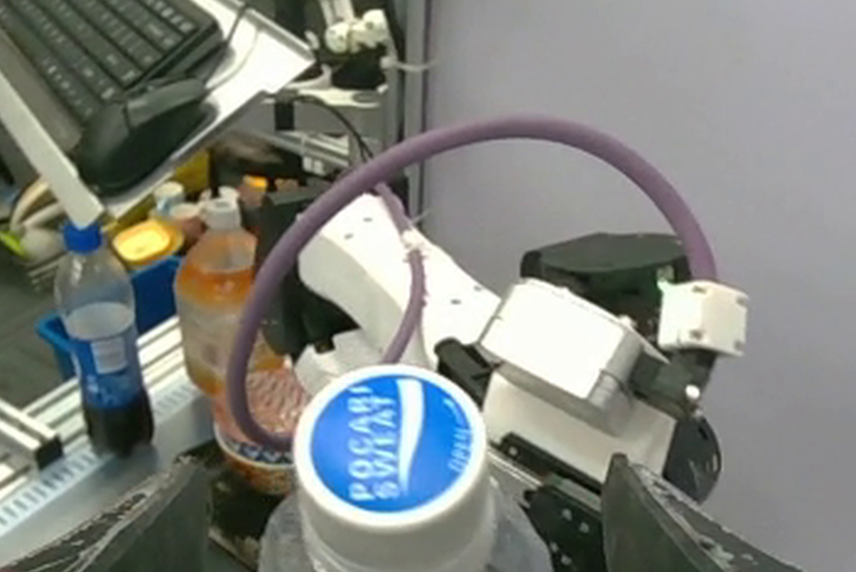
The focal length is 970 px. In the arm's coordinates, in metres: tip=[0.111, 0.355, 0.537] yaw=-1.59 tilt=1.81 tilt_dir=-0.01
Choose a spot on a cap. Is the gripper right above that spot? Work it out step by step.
Cap: pixel (396, 492)
Spot straight below the gripper: (407, 482)
Gap right in the image ≈ -0.002 m
Gap up in the image ≈ -0.006 m
Image right, in the arm's axes = (cos(yaw), sin(yaw)) = (cos(-1.59), sin(-1.59)) = (-0.019, -1.000)
Image up, in the arm's axes = (-sin(yaw), cos(yaw)) = (1.000, -0.019)
Move = gap right * image right + gap up * image up = -0.002 * (-0.019, -1.000) + (-0.006) * (1.000, -0.019) = (-0.006, 0.002) m
Target = tip + move = (0.111, 0.355) + (-0.006, 0.002) = (0.105, 0.357) m
Length of the move = sqrt((-0.006)^2 + 0.002^2) = 0.006 m
Lined up (within 0.02 m)? 0.006 < 0.02, so yes
